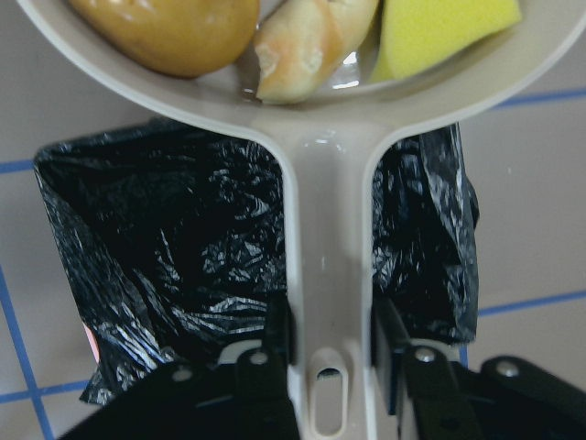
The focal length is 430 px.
### the depth at pixel (470,233)?
35.8 cm

### So which is further, pixel (260,41) or pixel (425,390)?
pixel (260,41)

### Note to self: check how much farther pixel (395,77) is from the camera than pixel (142,414).
10.0 cm

### Compared with pixel (439,345), is pixel (430,192) closer to the camera? Reply YES or NO.
NO

### what's the real distance pixel (142,414) to pixel (430,192)
29.6 cm

